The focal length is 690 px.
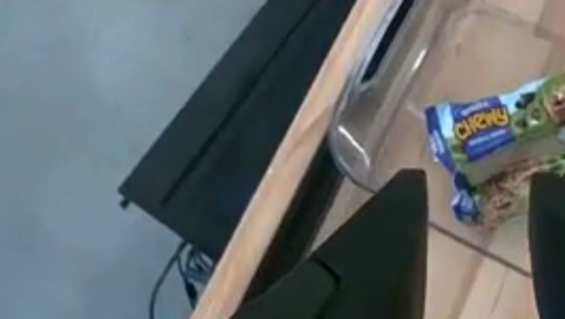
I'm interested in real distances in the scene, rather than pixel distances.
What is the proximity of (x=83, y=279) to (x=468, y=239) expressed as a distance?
107.6 centimetres

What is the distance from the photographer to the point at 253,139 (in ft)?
2.704

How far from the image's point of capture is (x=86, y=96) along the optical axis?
1.452m

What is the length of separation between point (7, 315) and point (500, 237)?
3.848ft

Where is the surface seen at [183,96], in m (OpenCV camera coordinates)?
(-0.185, -0.125, 1.409)

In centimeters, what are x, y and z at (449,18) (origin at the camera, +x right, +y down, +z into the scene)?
(10.9, -9.2, 43.6)

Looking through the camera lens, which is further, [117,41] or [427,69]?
[117,41]

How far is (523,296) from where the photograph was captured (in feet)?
1.284

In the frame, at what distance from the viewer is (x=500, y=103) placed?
1.312 feet

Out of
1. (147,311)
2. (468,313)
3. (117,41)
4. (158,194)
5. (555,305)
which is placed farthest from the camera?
(117,41)

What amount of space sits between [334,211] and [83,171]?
3.506ft

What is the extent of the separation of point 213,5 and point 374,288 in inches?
55.91

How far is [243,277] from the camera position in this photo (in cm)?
41.2

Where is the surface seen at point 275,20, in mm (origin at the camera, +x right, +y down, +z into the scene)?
(-7, -172, 858)

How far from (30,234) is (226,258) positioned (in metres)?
1.072

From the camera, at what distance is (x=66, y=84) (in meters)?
1.467

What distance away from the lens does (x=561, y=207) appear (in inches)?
3.40

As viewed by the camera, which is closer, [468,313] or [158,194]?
[468,313]

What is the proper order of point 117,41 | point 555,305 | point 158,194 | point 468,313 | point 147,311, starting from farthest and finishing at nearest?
point 117,41
point 147,311
point 158,194
point 468,313
point 555,305

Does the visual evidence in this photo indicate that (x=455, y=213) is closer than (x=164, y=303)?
Yes

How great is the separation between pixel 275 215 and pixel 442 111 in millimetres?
117

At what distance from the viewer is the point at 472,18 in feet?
1.421

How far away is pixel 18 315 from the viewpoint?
54.16 inches
